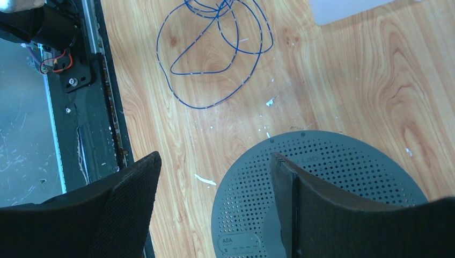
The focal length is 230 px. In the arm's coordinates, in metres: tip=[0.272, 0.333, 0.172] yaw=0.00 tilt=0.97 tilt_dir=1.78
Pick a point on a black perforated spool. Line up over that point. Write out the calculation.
Black perforated spool: pixel (334, 156)
Going straight down, the gripper lands at: (246, 152)
Gap right in the picture ≈ 0.083 m
Gap up in the picture ≈ -0.002 m
Picture right, in the arm's axes = (cos(yaw), sin(yaw)) = (cos(0.00), sin(0.00)) = (1.000, 0.000)
Picture up, in the arm's axes = (-sin(yaw), cos(yaw)) = (0.000, 1.000)
Move = gap right × picture right + gap up × picture up = 0.083 × (1.000, 0.000) + (-0.002) × (0.000, 1.000) = (0.083, -0.002) m
Goal = tip + move = (0.272, 0.333) + (0.083, -0.002) = (0.355, 0.331) m
Length of the move = √(0.083² + (-0.002)²) = 0.083 m
Lined up to begin with (within 0.02 m)? 0.083 ≥ 0.02, so no
